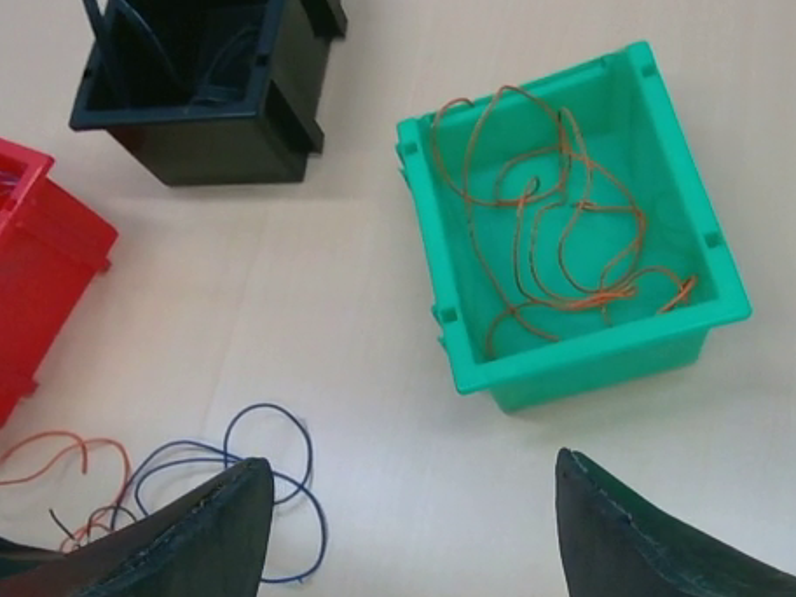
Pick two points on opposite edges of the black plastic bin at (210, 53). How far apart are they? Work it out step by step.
True size ~ 13.9 cm
Opposite edges: (86, 71), (325, 71)
Apparent size = 325 - 86 = 239 px
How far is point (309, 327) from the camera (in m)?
0.397
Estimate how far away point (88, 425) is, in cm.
41.2
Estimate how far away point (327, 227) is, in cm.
41.5
